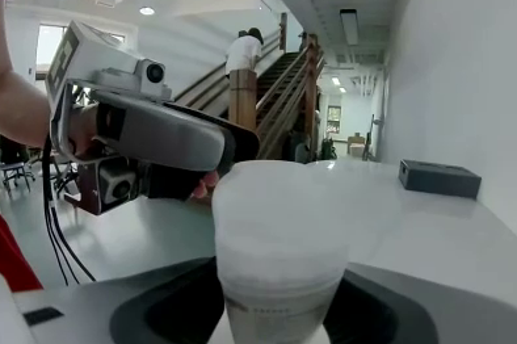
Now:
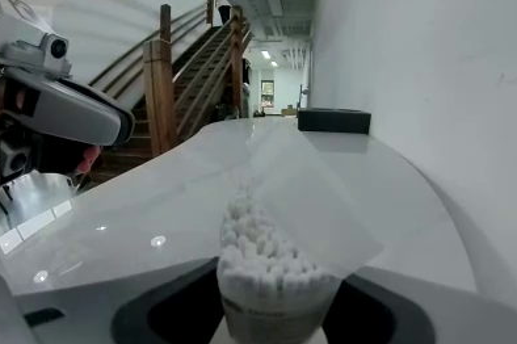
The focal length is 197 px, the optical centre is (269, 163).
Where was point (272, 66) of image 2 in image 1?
[340, 92]
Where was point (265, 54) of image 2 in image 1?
[335, 80]
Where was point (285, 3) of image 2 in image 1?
[361, 32]
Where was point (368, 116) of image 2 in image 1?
[477, 180]
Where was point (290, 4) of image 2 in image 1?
[365, 33]
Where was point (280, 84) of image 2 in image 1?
[347, 111]
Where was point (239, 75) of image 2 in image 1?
[312, 102]
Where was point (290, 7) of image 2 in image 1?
[365, 35]
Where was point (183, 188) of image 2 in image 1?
hidden
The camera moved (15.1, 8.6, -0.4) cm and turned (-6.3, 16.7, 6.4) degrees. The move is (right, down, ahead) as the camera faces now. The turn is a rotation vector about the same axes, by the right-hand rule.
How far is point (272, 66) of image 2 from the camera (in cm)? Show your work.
In image 1: (340, 92)
Lens distortion: too large to triangulate
Depth by eye ≈ 375.5 cm
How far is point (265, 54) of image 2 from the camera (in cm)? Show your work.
In image 1: (335, 80)
Lens distortion: too large to triangulate
Depth by eye ≈ 369.8 cm
